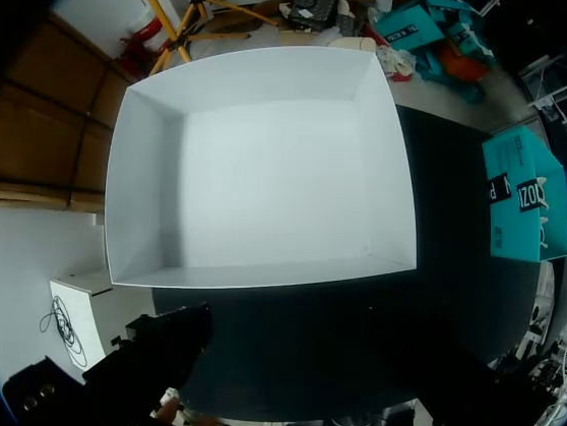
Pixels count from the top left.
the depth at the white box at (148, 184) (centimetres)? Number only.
31.2
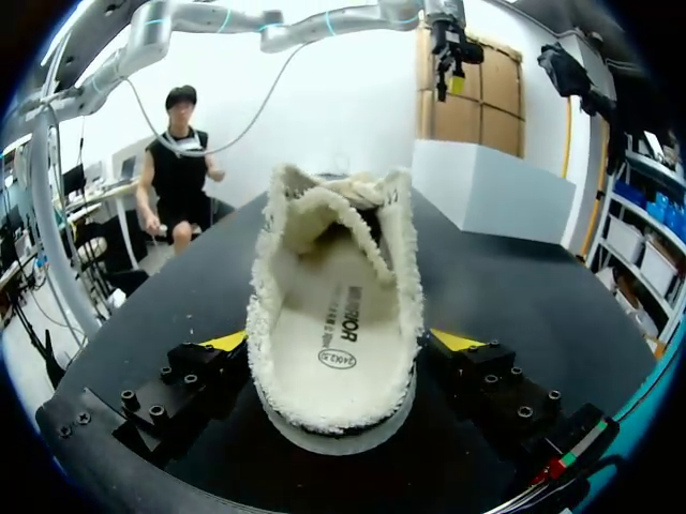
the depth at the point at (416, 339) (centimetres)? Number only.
8.3
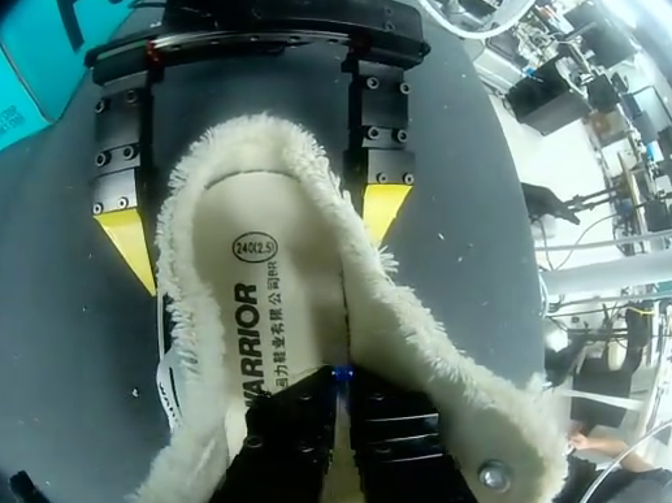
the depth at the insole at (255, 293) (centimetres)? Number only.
9.7
